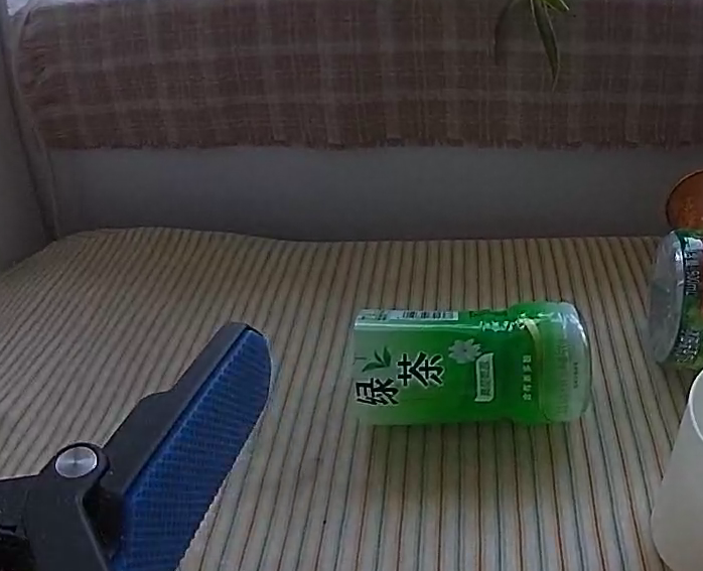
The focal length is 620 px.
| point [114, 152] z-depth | 53 cm |
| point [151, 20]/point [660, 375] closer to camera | point [660, 375] |
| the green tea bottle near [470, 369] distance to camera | 29 cm |
